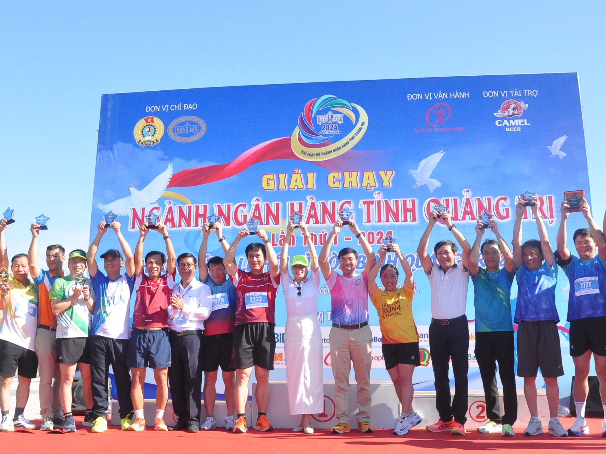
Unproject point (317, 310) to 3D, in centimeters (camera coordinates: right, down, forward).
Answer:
(12, 69, 435)

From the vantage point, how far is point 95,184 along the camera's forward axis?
5.66 metres

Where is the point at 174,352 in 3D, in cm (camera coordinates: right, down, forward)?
(-98, 96, 406)

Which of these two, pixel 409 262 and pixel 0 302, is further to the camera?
pixel 409 262

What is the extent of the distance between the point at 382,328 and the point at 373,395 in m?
0.57

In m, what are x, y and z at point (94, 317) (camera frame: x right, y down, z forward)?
(-1.60, 0.70, 4.09)

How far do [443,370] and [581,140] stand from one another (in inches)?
113

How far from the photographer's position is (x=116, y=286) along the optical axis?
13.6ft

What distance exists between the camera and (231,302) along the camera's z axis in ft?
13.6

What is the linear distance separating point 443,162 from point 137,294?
3146 millimetres

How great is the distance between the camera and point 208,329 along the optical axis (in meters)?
4.12

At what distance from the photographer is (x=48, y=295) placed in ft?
13.7

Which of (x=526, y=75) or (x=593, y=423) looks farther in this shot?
(x=526, y=75)

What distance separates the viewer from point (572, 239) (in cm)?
453

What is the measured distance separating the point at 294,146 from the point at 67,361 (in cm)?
293

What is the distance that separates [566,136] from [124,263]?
436 cm

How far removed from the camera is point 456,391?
377 cm

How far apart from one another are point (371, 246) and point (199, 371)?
81.8 inches

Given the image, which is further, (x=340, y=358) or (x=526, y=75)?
(x=526, y=75)

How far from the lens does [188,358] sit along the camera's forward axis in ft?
13.1

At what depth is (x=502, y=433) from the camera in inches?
143
